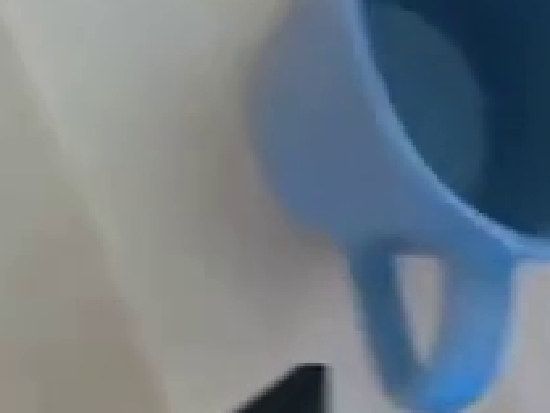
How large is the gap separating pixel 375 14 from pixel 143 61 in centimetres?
6.5

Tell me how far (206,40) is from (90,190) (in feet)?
0.165

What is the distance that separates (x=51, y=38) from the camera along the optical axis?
0.224 meters

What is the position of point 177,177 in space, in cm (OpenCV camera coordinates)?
(-2.4, -0.7, 22.8)

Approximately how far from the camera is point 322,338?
0.764 ft

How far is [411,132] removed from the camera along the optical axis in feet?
0.797

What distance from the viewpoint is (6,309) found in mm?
212

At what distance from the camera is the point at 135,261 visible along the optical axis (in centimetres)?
22.2

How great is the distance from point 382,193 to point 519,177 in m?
0.081

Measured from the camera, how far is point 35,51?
22.2 cm

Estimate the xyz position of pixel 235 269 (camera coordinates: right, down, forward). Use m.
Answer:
(-0.010, 0.017, 0.229)

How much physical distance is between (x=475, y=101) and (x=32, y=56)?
0.120 m

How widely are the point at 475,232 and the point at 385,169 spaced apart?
0.020 metres

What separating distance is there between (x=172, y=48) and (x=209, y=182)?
3.6 centimetres

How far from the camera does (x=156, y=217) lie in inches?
8.86

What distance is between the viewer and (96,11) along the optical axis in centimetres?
22.8

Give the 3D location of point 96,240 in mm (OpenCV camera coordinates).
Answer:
(-43, 9, 220)

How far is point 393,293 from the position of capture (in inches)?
9.08
